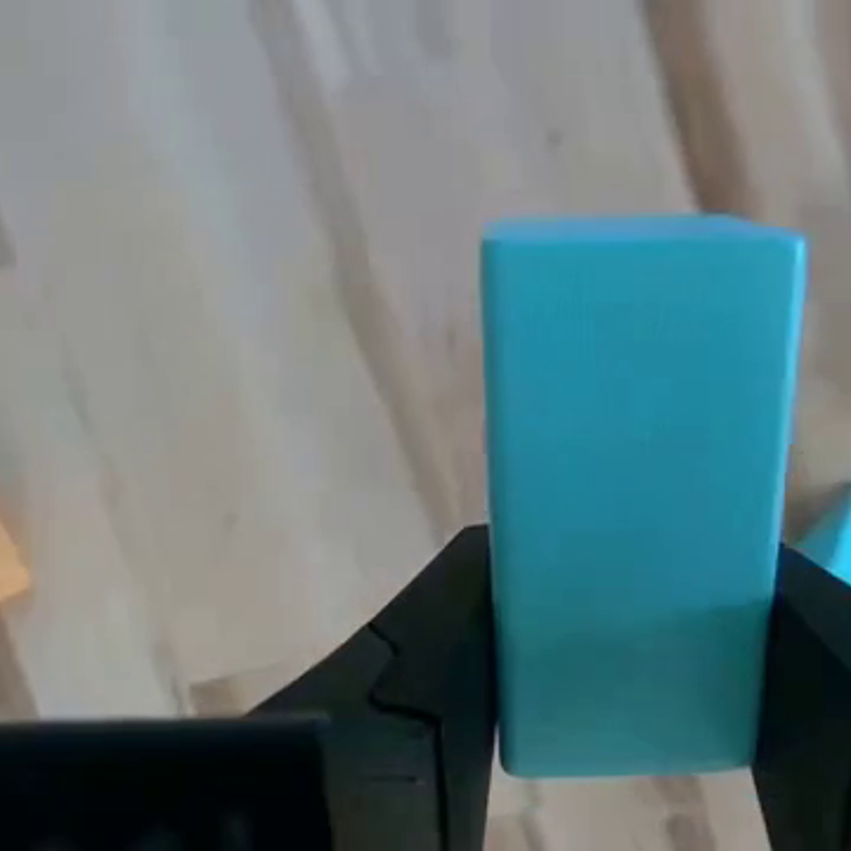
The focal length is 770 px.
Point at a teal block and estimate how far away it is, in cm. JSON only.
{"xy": [644, 308], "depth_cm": 7.0}
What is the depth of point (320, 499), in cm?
21.5
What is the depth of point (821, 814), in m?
0.071
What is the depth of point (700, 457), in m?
0.074
